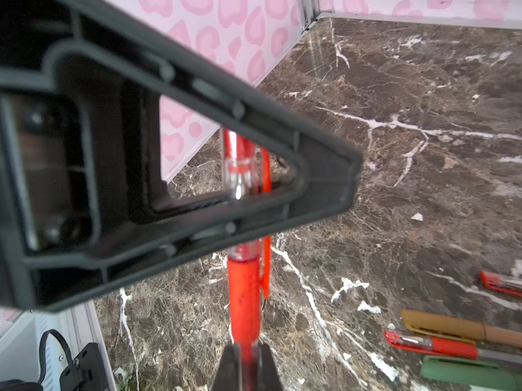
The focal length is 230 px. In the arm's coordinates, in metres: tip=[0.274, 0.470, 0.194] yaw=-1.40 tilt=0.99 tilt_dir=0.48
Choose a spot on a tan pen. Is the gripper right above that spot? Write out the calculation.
Tan pen: pixel (442, 326)
Spot straight below the gripper: (315, 332)
Offset right in the picture: about 0.112 m
Offset up in the picture: about 0.004 m
Picture right, in the arm's axes = (cos(yaw), sin(yaw)) = (cos(-1.40), sin(-1.40)) = (0.170, -0.985)
Picture up, in the arm's axes = (-sin(yaw), cos(yaw)) = (0.985, 0.170)
Move = offset right * picture right + offset up * picture up = 0.112 * (0.170, -0.985) + 0.004 * (0.985, 0.170) = (0.023, -0.110) m
Target = tip + move = (0.274, 0.470) + (0.023, -0.110) = (0.297, 0.360) m
Length of the move = sqrt(0.023^2 + (-0.110)^2) = 0.112 m
Lined up (within 0.02 m)? 0.112 >= 0.02, so no
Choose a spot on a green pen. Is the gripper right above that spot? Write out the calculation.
Green pen: pixel (449, 369)
Spot straight below the gripper: (315, 332)
Offset right in the picture: about 0.107 m
Offset up in the picture: about -0.027 m
Picture right, in the arm's axes = (cos(yaw), sin(yaw)) = (cos(-1.40), sin(-1.40)) = (0.170, -0.985)
Picture up, in the arm's axes = (-sin(yaw), cos(yaw)) = (0.985, 0.170)
Move = offset right * picture right + offset up * picture up = 0.107 * (0.170, -0.985) + (-0.027) * (0.985, 0.170) = (-0.008, -0.110) m
Target = tip + move = (0.274, 0.470) + (-0.008, -0.110) = (0.266, 0.360) m
Length of the move = sqrt((-0.008)^2 + (-0.110)^2) = 0.110 m
Lined up (within 0.02 m)? 0.110 >= 0.02, so no
